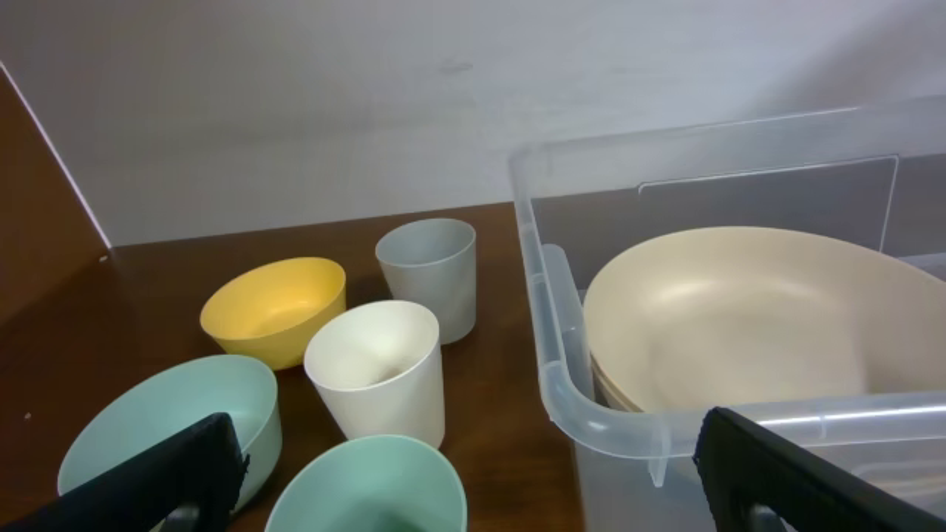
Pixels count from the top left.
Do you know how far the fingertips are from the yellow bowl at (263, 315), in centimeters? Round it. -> 40 centimeters
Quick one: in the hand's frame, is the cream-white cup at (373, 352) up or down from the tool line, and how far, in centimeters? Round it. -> Down 11 centimeters
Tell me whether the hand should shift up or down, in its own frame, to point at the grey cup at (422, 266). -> Down
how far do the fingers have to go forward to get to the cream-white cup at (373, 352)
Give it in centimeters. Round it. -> 18 centimeters
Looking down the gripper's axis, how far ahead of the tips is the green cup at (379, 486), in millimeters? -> 79 millimeters
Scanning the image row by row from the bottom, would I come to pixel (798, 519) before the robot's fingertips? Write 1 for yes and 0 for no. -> 1
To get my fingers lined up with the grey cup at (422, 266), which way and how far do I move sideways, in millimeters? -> Left 37 millimeters
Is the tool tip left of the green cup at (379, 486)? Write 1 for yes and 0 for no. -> 0
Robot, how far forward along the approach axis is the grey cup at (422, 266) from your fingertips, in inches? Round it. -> 9 inches
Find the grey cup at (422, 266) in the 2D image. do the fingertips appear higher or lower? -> Lower
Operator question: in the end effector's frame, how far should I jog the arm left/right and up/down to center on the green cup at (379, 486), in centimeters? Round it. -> Left 4 centimeters / down 11 centimeters
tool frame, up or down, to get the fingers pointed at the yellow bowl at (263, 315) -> Down
